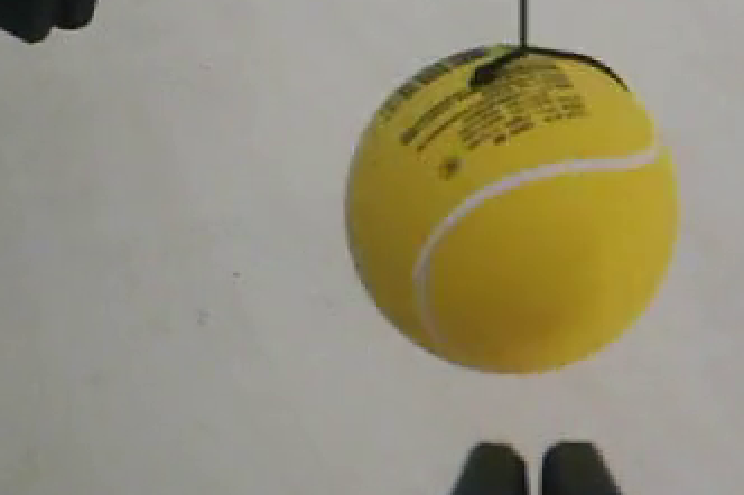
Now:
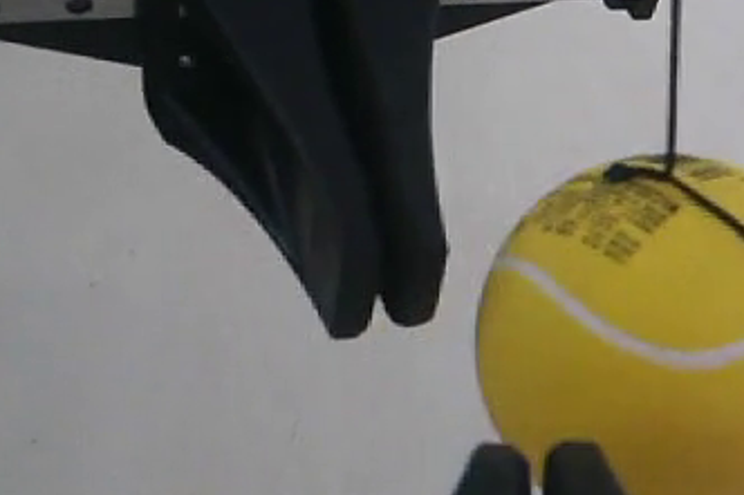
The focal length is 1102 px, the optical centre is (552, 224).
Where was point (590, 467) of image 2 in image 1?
on the gripper
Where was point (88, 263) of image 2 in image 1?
out of view
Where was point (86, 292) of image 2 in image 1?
out of view
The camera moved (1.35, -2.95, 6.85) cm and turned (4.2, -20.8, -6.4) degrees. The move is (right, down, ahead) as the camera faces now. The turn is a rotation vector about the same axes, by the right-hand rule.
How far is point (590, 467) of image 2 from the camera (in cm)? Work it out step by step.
In image 1: it moves with the camera, so can't triangulate
Estimated depth ≈ 10.9 cm
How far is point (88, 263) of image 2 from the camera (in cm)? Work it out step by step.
In image 1: out of view, so can't triangulate
Estimated depth ≈ 42.8 cm
